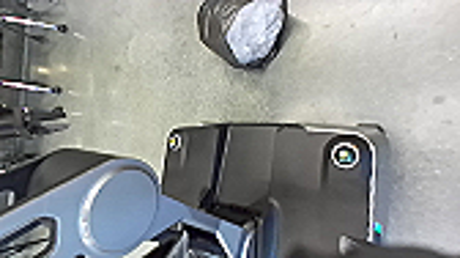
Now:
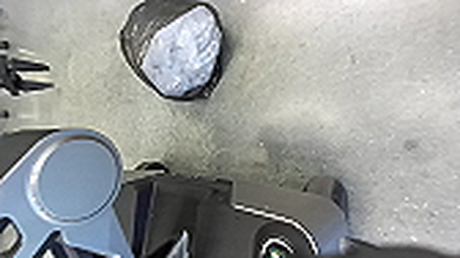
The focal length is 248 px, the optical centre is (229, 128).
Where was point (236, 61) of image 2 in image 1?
[293, 39]
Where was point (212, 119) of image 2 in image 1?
[267, 87]
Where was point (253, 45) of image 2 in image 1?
[309, 26]
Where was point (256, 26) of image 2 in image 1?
[312, 10]
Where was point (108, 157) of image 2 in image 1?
moved
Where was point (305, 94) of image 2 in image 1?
[352, 64]
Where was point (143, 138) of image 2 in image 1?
[200, 105]
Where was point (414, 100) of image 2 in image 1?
[444, 66]
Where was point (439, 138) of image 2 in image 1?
out of view
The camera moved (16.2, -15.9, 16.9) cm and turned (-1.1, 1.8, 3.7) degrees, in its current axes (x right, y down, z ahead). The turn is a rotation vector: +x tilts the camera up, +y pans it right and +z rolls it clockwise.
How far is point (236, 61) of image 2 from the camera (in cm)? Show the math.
Same point in image 1: (293, 39)
Lens distortion: small
Without the rotation = (293, 39) rotated by (1.1, -1.8, -3.7) degrees = (279, 31)
Shift in x = 279 - 236 = 43 px
Pixels from centre = 279 - 229 = 50 px
Depth = (focal length · move right - pixels from centre · move ahead) / shift = (248 · 16.2 - 50 · 16.9) / 43 = (4017.6 - 845) / 43 = 3172.6 / 43 = 73.8 cm
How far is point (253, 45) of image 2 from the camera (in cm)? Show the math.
Same point in image 1: (309, 26)
Lens distortion: small
Without the rotation = (309, 26) rotated by (1.1, -1.8, -3.7) degrees = (294, 17)
Shift in x = 294 - 253 = 41 px
Pixels from centre = 294 - 229 = 65 px
Depth = (focal length · move right - pixels from centre · move ahead) / shift = (248 · 16.2 - 65 · 16.9) / 41 = (4017.6 - 1098.5) / 41 = 2919.1 / 41 = 71.2 cm
